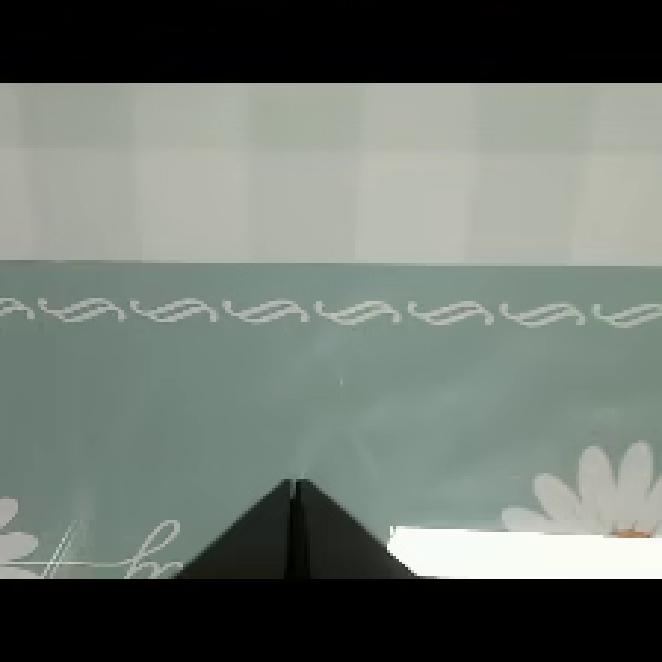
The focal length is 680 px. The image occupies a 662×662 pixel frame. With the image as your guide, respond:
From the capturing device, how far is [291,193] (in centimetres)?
26.2

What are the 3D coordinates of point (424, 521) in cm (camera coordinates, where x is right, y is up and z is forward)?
(6.3, -7.1, 31.3)

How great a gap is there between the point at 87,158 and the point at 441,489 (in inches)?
8.05

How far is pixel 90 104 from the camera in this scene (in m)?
0.251

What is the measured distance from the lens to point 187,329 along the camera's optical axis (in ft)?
0.922

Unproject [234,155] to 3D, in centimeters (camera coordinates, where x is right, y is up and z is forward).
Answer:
(-2.0, 8.1, 25.7)

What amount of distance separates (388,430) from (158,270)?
11.9 cm

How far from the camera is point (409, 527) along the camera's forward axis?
314mm

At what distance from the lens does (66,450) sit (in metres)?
0.300

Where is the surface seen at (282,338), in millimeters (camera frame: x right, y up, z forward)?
(-2, 12, 282)

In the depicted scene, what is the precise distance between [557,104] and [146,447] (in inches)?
8.46

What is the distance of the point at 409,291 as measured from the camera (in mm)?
275

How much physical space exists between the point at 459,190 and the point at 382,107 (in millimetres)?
43

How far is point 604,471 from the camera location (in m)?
0.305

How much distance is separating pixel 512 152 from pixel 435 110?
0.034 meters

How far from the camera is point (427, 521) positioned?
0.313 metres

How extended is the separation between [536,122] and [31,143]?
0.621ft

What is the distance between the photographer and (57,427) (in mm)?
296
